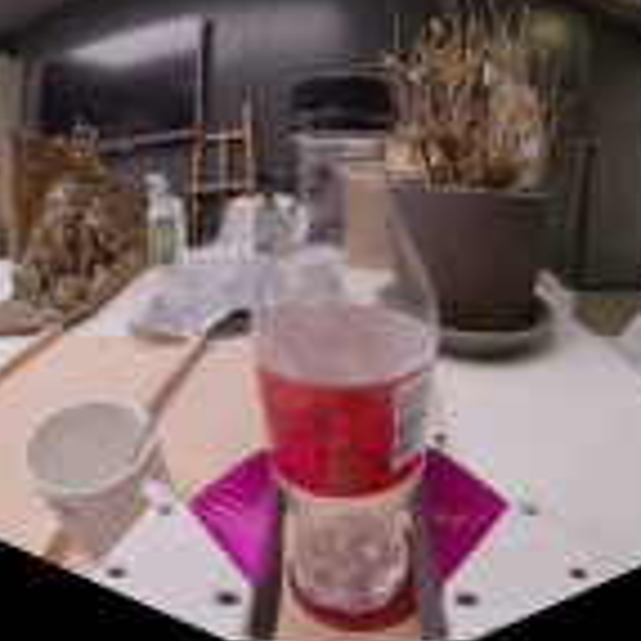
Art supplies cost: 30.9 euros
Checking: how far is the surface at [454, 324] from the cup at [91, 459], in centimetres?
42 cm
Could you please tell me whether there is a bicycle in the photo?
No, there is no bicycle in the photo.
Report the point-to-point distance between the surface at [181, 56] and the surface at [553, 432]. I need it in centimetres.
279 cm
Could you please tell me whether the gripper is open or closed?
The gripper is partly open, with its two fingers on either side of a bottle.
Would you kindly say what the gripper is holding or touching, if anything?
The gripper appears to be holding a clear bottle with a red label and a black cap.
600 cm — is the surface at [567, 262] closer than that to the camera?
Yes
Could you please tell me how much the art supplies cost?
The art supplies cost 30.9 euros.
Distance of the surface at [114, 145] from the lens, in centimetres?
226 cm
